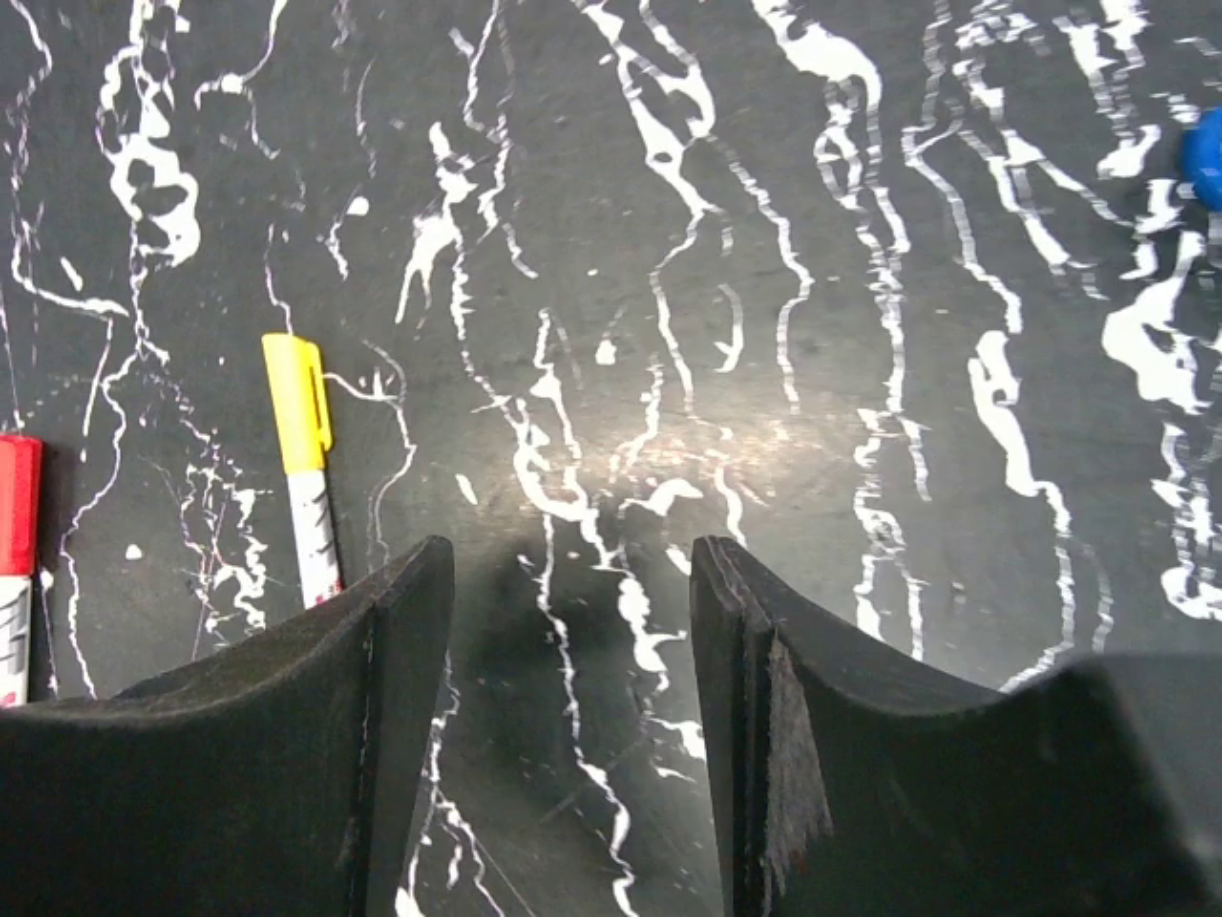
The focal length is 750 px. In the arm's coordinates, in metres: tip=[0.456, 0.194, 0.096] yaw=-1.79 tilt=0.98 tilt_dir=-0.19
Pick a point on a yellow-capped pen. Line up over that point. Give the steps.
Yellow-capped pen: at (300, 459)
Going straight down, the gripper lands at: (586, 546)
Error right in the image ≈ -0.083 m
Error up in the image ≈ 0.024 m
Image right, in the arm's axes = (cos(yaw), sin(yaw)) = (cos(-1.79), sin(-1.79)) = (-0.217, -0.976)
Image up, in the arm's axes = (-sin(yaw), cos(yaw)) = (0.976, -0.217)
Move = error right · image right + error up · image up = -0.083 · (-0.217, -0.976) + 0.024 · (0.976, -0.217) = (0.041, 0.076) m
Target = tip + move = (0.456, 0.194) + (0.041, 0.076) = (0.497, 0.270) m
Distance to move = √(0.041² + 0.076²) = 0.086 m
Lined up already (within 0.02 m)? 0.086 ≥ 0.02, so no
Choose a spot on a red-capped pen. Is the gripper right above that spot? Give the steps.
Red-capped pen: at (18, 545)
Going straight down, the gripper lands at: (586, 546)
Error right in the image ≈ -0.164 m
Error up in the image ≈ -0.001 m
Image right, in the arm's axes = (cos(yaw), sin(yaw)) = (cos(-1.79), sin(-1.79)) = (-0.217, -0.976)
Image up, in the arm's axes = (-sin(yaw), cos(yaw)) = (0.976, -0.217)
Move = error right · image right + error up · image up = -0.164 · (-0.217, -0.976) + (-0.001) · (0.976, -0.217) = (0.035, 0.160) m
Target = tip + move = (0.456, 0.194) + (0.035, 0.160) = (0.491, 0.354) m
Distance to move = √(0.035² + 0.160²) = 0.164 m
Lined up (within 0.02 m)? 0.164 ≥ 0.02, so no
